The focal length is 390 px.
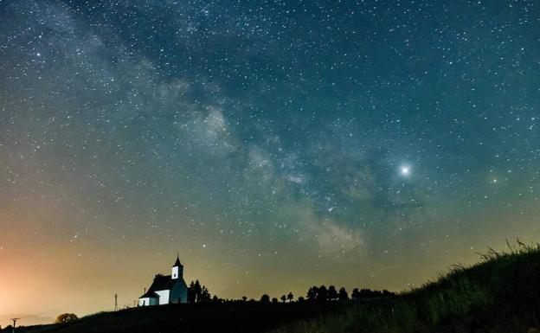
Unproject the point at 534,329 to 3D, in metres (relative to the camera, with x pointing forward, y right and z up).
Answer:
(5.61, 3.78, -2.33)

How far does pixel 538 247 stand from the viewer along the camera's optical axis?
8891 millimetres

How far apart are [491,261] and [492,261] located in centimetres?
11

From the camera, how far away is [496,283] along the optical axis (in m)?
7.90

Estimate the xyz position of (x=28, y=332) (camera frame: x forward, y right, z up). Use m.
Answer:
(69.44, -42.88, -29.46)

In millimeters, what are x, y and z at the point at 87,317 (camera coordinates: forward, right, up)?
(62062, -28866, -23998)

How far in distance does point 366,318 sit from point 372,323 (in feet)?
2.54

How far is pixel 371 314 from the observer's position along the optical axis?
11.3 meters

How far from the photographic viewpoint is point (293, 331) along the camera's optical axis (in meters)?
12.3

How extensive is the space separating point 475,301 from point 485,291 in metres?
0.31

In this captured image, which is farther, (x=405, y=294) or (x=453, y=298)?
(x=405, y=294)

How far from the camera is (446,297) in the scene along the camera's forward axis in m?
8.78

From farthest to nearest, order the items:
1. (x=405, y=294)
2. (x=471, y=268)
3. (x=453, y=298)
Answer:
(x=405, y=294), (x=471, y=268), (x=453, y=298)

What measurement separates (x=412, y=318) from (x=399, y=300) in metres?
2.94

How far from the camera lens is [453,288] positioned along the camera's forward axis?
30.0 feet

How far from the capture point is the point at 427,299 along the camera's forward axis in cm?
948

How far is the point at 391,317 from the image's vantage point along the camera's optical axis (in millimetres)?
10109

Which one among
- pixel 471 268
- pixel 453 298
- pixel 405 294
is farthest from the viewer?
pixel 405 294

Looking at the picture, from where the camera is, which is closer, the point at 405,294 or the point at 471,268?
the point at 471,268

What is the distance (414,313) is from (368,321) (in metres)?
1.65

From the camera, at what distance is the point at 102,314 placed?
200ft

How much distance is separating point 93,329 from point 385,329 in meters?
45.2
